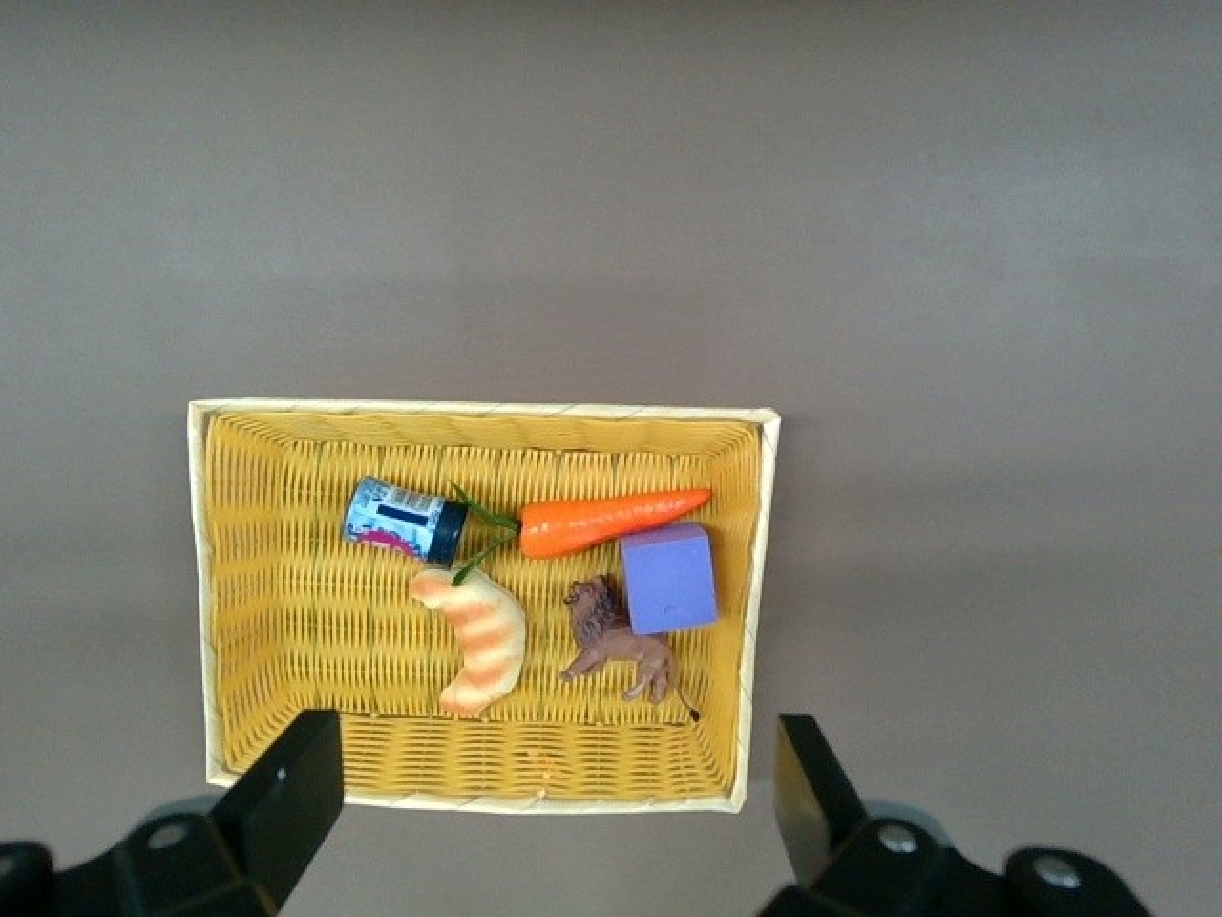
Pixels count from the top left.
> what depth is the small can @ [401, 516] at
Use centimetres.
It's about 51 centimetres away.
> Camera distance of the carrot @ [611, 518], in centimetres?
It's about 53 centimetres away.
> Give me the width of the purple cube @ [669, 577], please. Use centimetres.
Somewhere near 6 centimetres.
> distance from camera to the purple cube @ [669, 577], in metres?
About 0.51 metres.
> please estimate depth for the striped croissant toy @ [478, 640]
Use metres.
It's 0.53 metres away.
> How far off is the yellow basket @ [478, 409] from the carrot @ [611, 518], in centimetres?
The distance is about 13 centimetres.
